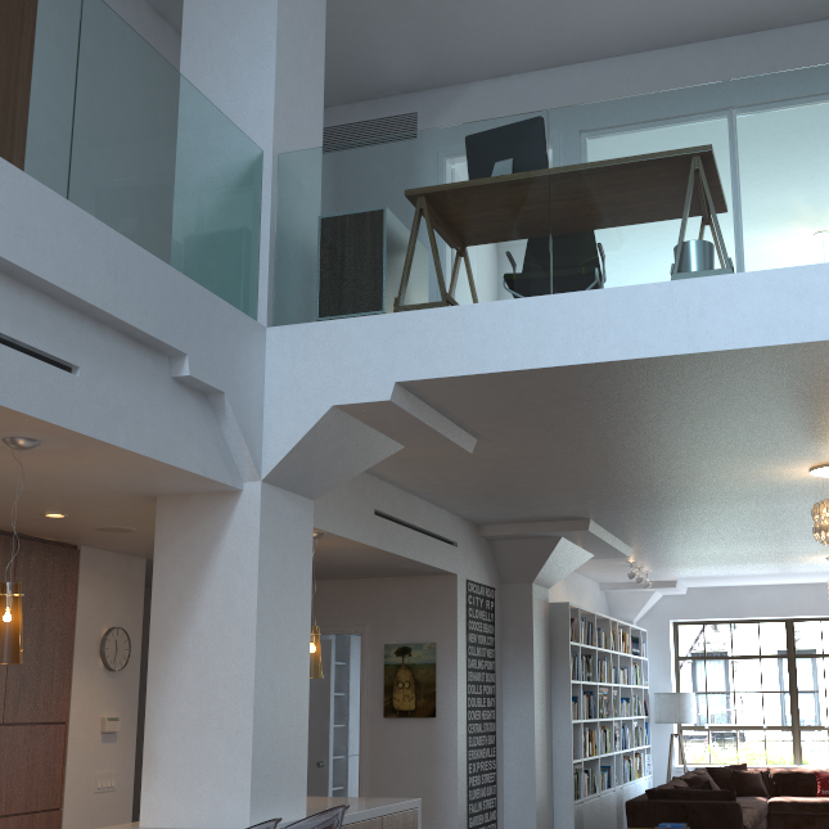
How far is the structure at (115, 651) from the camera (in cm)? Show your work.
Edges: (115, 626), (115, 671)
Physical span: about 31.2 cm
Span in the image = 671 - 626 = 45 px
Focal length: about 1140 px
Depth = focal length * physical span / span in the image = 1140 * 31.2 / 45 = 790.4 cm
